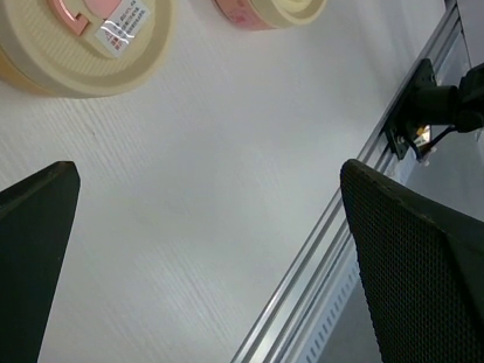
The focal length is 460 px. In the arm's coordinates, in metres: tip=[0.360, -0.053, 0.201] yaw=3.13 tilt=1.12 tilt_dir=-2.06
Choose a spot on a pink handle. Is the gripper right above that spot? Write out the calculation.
Pink handle: at (77, 22)
Going straight down, the gripper lands at: (5, 158)
Offset right in the image ≈ 0.014 m
Offset up in the image ≈ 0.076 m
Image right, in the arm's axes = (cos(yaw), sin(yaw)) = (cos(3.13), sin(3.13)) = (-1.000, 0.012)
Image up, in the arm's axes = (-sin(yaw), cos(yaw)) = (-0.012, -1.000)
Move = offset right * image right + offset up * image up = 0.014 * (-1.000, 0.012) + 0.076 * (-0.012, -1.000) = (-0.015, -0.076) m
New position = tip + move = (0.360, -0.053) + (-0.015, -0.076) = (0.345, -0.129) m
Length of the move = sqrt((-0.015)^2 + (-0.076)^2) = 0.077 m
Lined up (within 0.02 m)? 0.077 >= 0.02, so no
